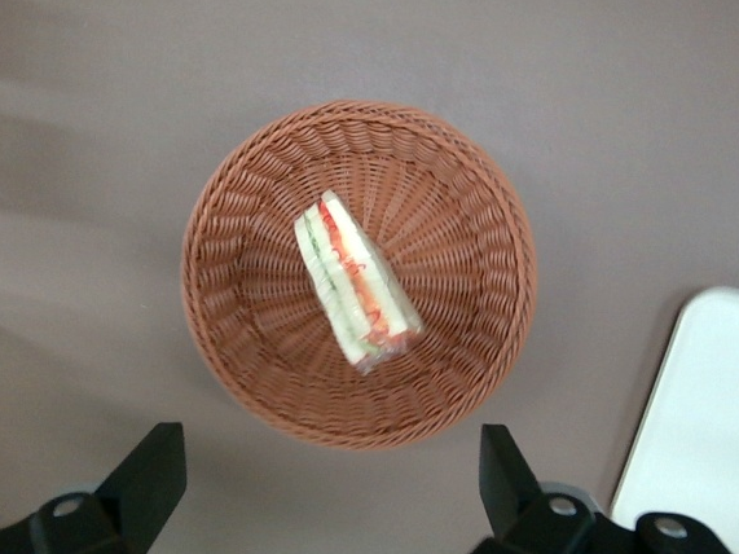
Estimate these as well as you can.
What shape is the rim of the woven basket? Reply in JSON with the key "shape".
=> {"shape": "round"}
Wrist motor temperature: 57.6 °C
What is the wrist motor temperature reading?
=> The wrist motor temperature is 57.6 °C.
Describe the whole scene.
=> A round, brown woven basket sits on a plain grey surface with a wrapped sandwich inside it. Two black gripper fingers reach in from the bottom of the view. Part of a white object with a rounded corner shows at the right edge.
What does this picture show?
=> It shows a view from above of a wrapped sandwich in a brown woven basket on a grey surface, with a robot gripper's black fingers at the bottom.
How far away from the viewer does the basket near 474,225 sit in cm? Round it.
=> 44 cm
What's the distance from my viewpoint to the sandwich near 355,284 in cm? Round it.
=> 37 cm
